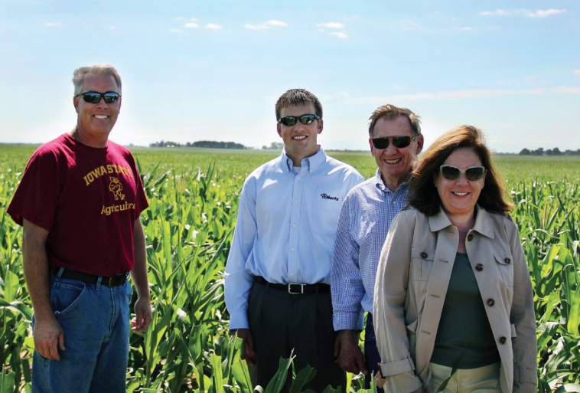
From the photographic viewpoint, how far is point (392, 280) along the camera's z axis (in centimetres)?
161

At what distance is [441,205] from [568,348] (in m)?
1.34

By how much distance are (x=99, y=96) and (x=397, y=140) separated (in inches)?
53.2

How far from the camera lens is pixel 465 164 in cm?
164

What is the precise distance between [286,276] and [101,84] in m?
1.28

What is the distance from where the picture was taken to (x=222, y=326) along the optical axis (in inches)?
115

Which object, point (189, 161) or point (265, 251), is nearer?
point (265, 251)

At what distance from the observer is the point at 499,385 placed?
61.9 inches

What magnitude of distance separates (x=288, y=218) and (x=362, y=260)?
0.51 meters

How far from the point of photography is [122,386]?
6.61 feet

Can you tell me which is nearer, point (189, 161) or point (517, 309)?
point (517, 309)

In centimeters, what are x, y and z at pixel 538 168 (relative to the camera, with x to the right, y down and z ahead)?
(2333, -259, 4006)

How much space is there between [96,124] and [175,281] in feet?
4.31

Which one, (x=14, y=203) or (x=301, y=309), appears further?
(x=301, y=309)

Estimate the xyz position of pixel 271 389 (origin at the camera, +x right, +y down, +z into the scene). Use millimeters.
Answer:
(-72, 744, 1646)

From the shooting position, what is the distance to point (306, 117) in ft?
7.54

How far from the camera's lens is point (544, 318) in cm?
265

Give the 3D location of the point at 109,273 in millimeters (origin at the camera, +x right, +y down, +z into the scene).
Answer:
(-803, 340, 1892)

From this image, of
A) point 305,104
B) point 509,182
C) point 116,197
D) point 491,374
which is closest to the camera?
point 491,374

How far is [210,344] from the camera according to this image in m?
2.54

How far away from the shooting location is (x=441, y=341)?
157 cm

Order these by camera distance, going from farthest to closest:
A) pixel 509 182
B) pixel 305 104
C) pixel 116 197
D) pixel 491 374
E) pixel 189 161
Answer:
pixel 189 161 > pixel 509 182 > pixel 305 104 > pixel 116 197 > pixel 491 374

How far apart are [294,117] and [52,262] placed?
1.34 m
